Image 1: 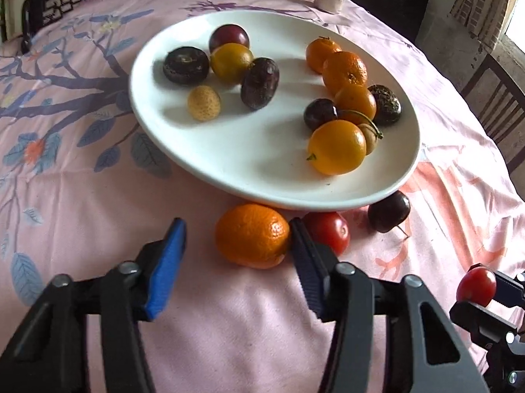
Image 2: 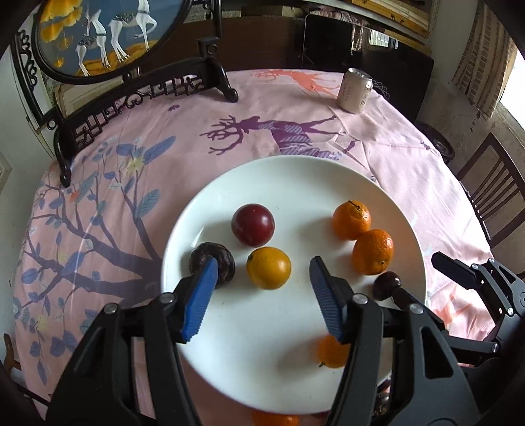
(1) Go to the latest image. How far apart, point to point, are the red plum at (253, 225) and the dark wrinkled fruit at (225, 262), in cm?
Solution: roughly 4.0 cm
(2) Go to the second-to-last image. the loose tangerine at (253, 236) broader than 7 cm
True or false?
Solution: false
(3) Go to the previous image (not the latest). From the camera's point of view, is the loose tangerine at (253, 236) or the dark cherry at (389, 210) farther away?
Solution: The dark cherry is further.
